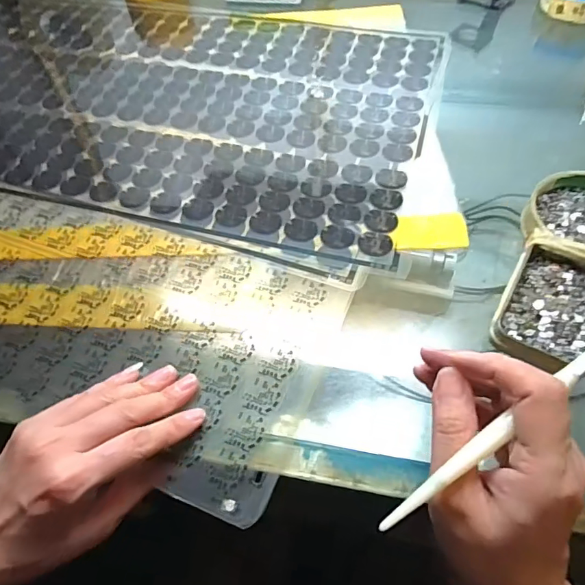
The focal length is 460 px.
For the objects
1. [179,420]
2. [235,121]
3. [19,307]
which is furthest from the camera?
[235,121]

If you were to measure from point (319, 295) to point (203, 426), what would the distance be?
4.77 inches

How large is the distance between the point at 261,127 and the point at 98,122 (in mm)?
163

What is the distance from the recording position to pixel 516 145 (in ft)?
2.31

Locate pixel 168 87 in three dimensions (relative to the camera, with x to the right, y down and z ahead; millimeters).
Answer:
(-132, -215, 487)

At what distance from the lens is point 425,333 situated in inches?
12.29

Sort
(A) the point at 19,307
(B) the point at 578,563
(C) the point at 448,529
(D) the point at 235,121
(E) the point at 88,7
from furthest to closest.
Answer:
(B) the point at 578,563 > (E) the point at 88,7 > (D) the point at 235,121 > (A) the point at 19,307 > (C) the point at 448,529

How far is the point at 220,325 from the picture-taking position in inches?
12.51

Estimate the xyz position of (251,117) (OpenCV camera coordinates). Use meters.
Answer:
(-0.042, -0.170, 0.455)

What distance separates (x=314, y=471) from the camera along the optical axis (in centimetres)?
27.0

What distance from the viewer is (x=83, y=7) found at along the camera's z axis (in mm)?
606

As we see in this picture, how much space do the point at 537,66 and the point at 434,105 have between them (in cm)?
31.9

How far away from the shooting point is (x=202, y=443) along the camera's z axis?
27.3 cm

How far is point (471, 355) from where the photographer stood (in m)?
0.22

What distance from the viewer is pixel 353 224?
371mm

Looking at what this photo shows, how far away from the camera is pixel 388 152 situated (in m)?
0.42

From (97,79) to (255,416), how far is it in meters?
0.42

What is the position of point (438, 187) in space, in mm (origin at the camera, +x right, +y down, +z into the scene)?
(120, -87, 394)

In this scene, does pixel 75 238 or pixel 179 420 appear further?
pixel 75 238

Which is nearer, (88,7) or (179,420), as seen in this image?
(179,420)

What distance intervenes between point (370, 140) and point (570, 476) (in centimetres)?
32.3

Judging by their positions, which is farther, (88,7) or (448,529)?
(88,7)

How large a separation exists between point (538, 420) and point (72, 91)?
521 millimetres
